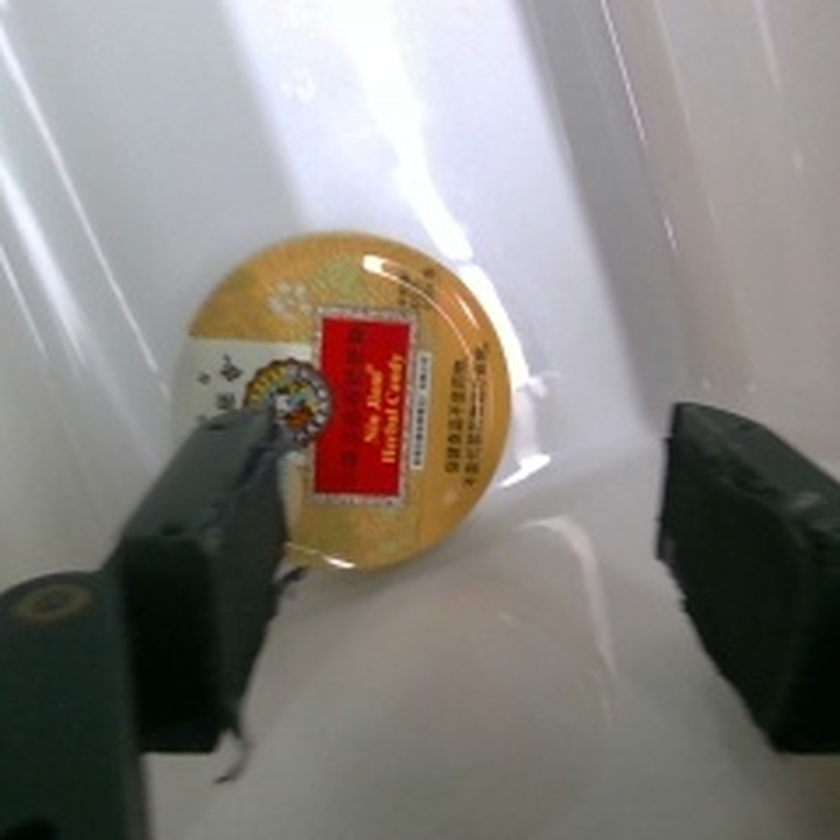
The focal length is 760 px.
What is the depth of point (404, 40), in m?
0.171
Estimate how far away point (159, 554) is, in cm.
7.1
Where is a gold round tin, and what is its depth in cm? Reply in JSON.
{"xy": [351, 400], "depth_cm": 14.8}
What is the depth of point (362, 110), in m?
0.171
